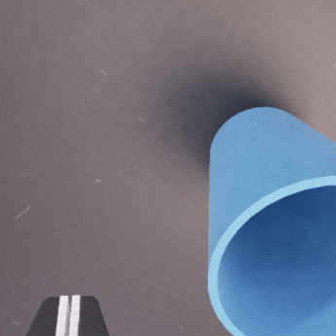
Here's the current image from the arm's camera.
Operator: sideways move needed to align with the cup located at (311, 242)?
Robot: right: 3.9 in
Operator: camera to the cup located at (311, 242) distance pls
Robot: 8.1 in
